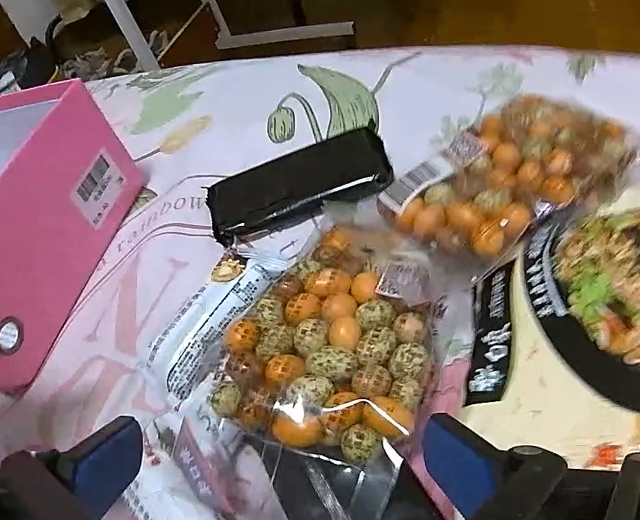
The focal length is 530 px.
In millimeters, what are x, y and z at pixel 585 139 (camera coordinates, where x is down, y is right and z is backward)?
(-66, 142, -256)

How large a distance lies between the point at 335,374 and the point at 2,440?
23.5 cm

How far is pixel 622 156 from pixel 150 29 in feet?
5.788

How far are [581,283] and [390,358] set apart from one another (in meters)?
0.088

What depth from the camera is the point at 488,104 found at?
355 millimetres

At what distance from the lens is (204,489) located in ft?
0.729

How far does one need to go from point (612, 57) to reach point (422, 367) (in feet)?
1.044

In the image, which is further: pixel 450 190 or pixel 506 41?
pixel 506 41

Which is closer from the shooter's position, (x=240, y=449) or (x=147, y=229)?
(x=240, y=449)

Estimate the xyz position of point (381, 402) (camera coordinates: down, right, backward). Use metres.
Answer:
(0.054, 0.024, -0.201)

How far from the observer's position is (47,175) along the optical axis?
12.63 inches

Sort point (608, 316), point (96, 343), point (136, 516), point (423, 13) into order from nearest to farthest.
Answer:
point (608, 316)
point (136, 516)
point (96, 343)
point (423, 13)

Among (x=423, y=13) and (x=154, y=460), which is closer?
(x=154, y=460)

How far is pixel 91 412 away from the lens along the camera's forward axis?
28.2 cm

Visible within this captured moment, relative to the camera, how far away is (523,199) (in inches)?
9.95

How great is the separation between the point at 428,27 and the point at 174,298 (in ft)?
3.829

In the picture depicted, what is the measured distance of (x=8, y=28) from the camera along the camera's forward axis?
1.181m

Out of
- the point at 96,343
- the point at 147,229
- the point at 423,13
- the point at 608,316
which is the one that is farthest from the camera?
the point at 423,13

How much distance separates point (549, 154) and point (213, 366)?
0.668 ft

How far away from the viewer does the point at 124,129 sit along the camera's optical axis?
0.479 m

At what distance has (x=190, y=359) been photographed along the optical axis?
0.869 feet

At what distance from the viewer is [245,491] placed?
0.710 ft

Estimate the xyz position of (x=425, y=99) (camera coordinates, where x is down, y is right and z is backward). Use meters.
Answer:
(-0.118, 0.078, -0.379)
